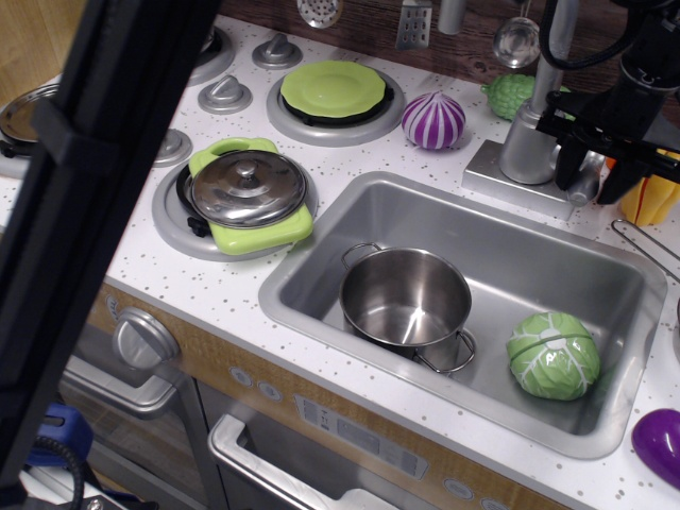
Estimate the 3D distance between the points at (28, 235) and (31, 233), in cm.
0.2
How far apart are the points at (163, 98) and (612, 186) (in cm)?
38.6
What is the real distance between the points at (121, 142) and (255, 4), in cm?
4.5
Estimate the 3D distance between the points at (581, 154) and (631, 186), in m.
0.040
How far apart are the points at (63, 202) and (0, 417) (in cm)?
6.7
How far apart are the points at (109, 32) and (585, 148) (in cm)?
36.3
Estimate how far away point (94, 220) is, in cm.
15.9
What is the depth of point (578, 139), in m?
0.432
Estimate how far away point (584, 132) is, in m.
0.434
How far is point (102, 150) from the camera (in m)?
0.150
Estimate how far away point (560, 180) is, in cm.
46.4
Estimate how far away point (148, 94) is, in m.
0.149
